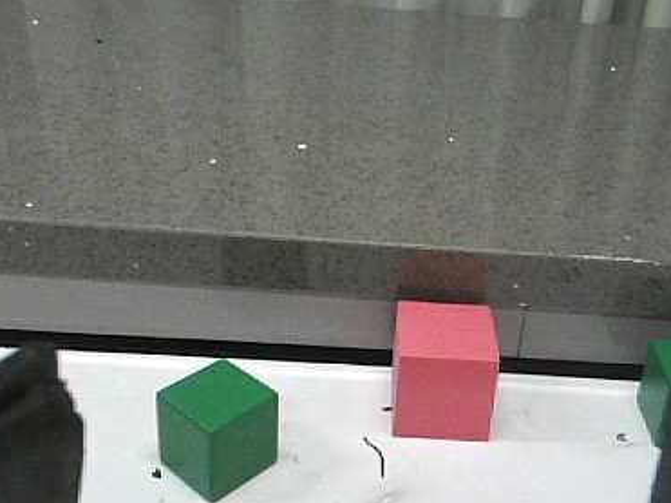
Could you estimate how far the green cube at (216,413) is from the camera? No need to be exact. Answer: Estimated at 473 millimetres.
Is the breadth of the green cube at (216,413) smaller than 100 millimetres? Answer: yep
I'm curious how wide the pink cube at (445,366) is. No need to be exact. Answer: Best guess: 60 millimetres.
